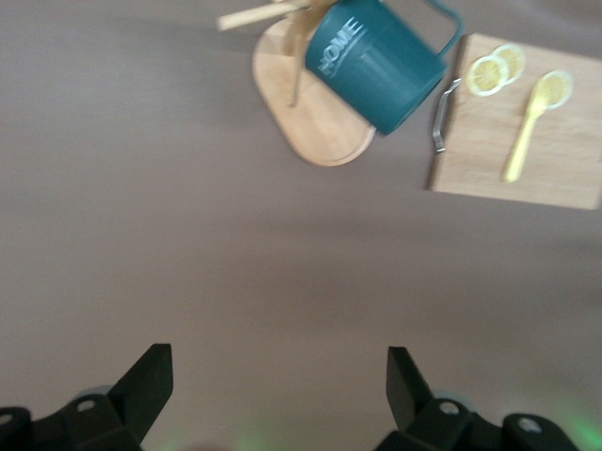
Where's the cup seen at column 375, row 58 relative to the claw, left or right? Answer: right
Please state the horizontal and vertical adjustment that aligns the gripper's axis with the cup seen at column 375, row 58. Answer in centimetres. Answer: right 6.6, up 18.4
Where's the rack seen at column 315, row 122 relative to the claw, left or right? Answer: right
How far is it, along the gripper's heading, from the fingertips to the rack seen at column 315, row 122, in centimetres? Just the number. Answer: 39.9
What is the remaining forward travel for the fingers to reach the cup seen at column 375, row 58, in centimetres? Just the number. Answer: 13.3
